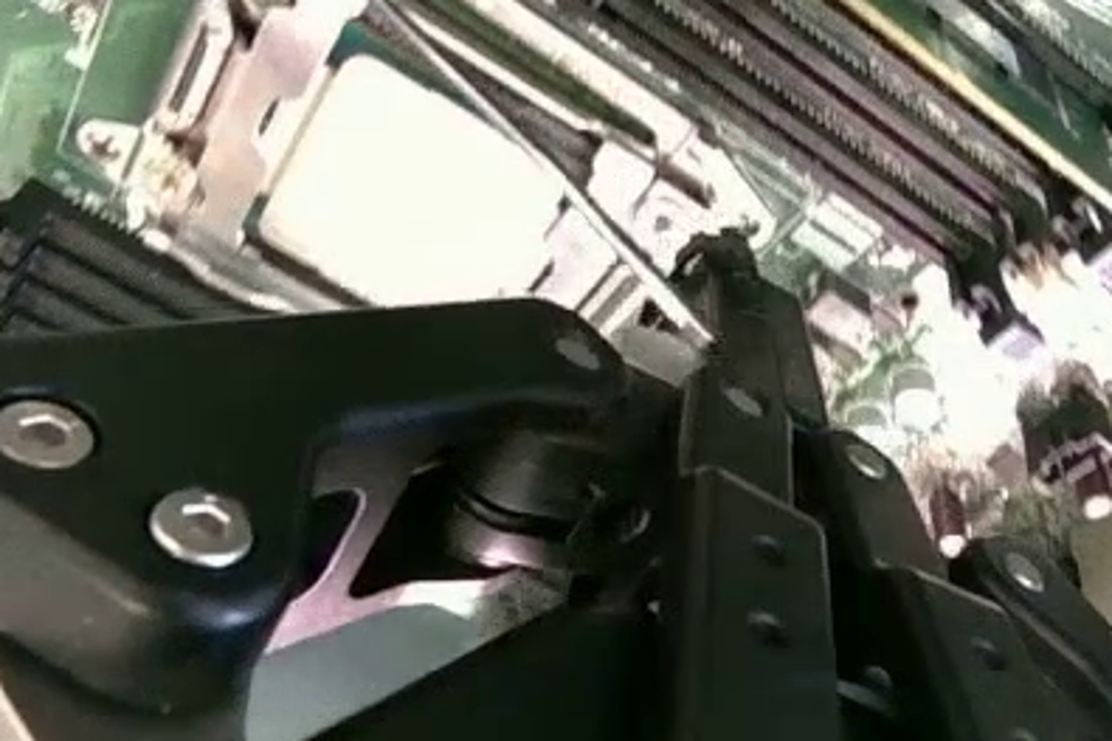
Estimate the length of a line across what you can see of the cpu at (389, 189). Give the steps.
True size: about 4.5 cm
Edge pixels: (296, 136), (538, 274)
Apparent size = sqrt((538 - 296)^2 + (274 - 136)^2) = 279 px
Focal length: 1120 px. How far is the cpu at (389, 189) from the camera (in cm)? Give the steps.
Depth = focal length * true size / apparent size = 1120 * 4.5 / 279 = 18.1 cm
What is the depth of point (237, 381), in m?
0.088
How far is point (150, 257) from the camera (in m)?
0.205
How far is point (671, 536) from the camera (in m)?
0.097
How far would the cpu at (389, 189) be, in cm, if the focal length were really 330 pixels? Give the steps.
Depth = focal length * true size / apparent size = 330 * 4.5 / 279 = 5.3 cm
